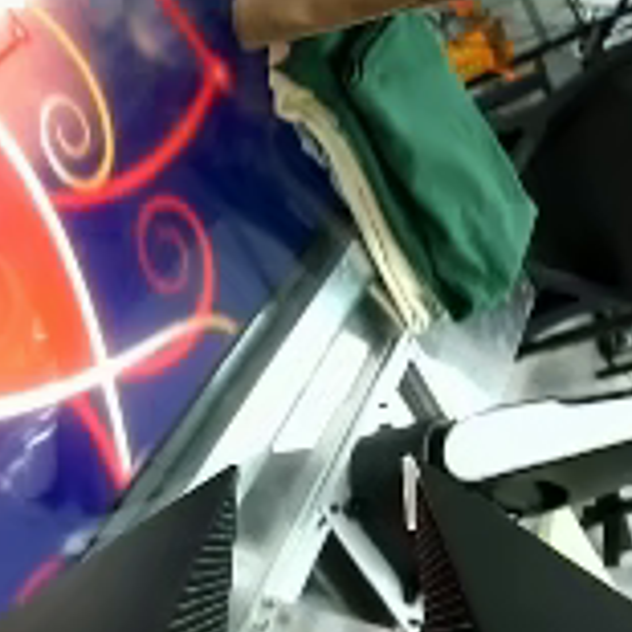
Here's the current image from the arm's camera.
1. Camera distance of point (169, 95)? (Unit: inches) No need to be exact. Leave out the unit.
29
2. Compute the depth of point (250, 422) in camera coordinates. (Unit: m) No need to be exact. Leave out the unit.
0.71
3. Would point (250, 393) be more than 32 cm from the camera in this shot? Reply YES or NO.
YES
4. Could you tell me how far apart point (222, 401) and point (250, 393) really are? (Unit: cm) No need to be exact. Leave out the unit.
2
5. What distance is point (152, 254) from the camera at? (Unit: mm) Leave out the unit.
688
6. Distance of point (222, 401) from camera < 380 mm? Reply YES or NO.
NO
